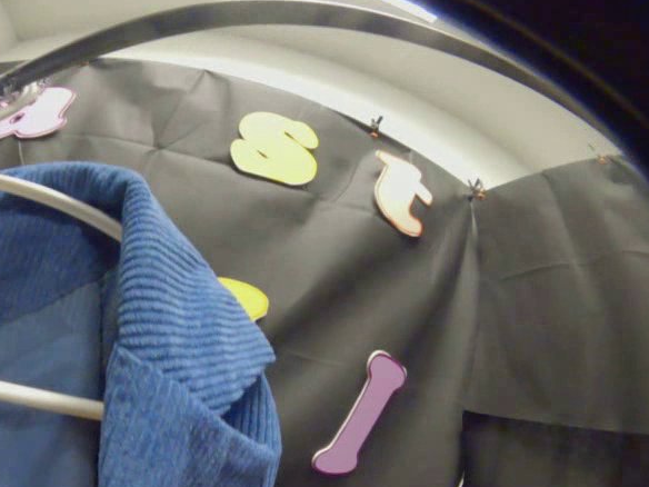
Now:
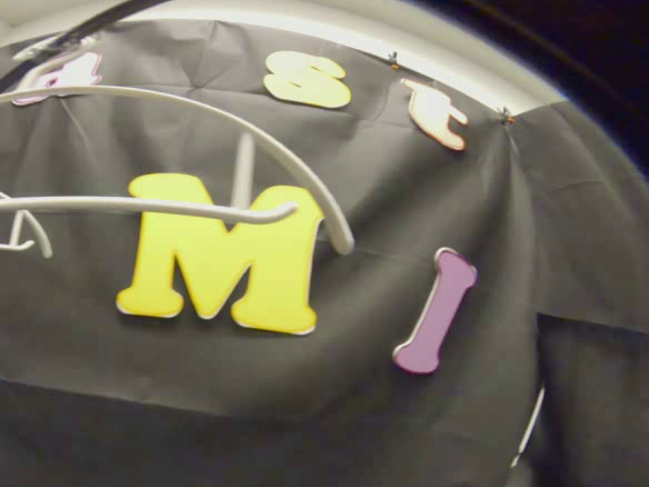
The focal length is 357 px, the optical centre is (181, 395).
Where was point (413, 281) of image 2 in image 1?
[341, 385]
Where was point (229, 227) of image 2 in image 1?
hidden
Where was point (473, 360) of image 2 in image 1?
[394, 459]
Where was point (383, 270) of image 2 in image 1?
[312, 375]
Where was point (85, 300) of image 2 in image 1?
hidden
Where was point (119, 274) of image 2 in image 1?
hidden
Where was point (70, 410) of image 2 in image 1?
out of view
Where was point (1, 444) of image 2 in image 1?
out of view
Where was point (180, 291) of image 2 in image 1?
hidden
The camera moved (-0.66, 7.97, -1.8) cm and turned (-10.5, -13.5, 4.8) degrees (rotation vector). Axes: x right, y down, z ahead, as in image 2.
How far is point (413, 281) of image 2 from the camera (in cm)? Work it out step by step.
Match in image 1: (341, 385)
Lens distortion: too large to triangulate
Estimated depth: about 53.3 cm
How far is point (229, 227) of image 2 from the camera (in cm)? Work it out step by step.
Match in image 1: hidden, so can't triangulate
Estimated depth: about 54.5 cm
